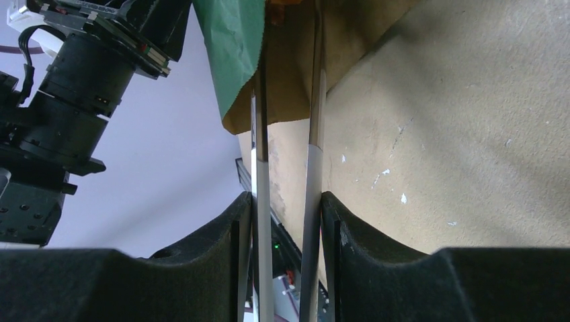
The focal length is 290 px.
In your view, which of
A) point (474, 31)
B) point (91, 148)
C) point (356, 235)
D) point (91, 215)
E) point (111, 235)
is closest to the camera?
point (356, 235)

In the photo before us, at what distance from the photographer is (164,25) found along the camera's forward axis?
0.26m

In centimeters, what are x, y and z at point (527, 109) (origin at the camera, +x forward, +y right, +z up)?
(11.0, 9.1, 2.2)

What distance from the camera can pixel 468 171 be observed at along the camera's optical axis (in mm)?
142

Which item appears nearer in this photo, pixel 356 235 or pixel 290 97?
pixel 356 235

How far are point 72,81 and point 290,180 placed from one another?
0.26 m

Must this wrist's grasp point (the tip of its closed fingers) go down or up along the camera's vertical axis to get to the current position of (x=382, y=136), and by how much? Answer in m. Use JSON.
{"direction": "up", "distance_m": 0.035}

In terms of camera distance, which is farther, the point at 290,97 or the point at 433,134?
the point at 290,97

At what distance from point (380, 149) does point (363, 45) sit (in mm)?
70

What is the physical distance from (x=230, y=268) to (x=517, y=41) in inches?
5.08

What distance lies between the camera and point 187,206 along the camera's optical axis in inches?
28.76

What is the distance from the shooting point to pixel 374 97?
19.1cm

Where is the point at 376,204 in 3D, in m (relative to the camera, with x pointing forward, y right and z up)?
(0.225, 0.067, -0.031)

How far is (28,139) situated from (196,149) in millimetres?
436

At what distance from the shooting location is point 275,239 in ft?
1.72

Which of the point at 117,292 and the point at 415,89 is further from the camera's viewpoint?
the point at 415,89

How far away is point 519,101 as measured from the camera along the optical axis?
0.368 feet

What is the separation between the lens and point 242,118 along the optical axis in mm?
221

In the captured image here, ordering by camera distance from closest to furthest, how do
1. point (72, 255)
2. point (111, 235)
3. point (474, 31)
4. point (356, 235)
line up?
point (72, 255), point (356, 235), point (474, 31), point (111, 235)

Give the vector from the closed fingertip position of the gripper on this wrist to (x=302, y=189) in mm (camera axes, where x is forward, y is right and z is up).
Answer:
(218, 17, -15)

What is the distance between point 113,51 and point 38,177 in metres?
0.13

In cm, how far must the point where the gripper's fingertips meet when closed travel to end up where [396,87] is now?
9.1

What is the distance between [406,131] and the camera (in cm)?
17.3

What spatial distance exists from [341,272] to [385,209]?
0.15 metres

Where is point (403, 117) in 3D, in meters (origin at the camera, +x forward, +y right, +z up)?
(0.172, 0.067, 0.028)

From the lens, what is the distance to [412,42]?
0.493ft

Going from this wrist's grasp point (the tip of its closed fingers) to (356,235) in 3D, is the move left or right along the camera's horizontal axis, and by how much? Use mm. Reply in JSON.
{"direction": "right", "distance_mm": 21}
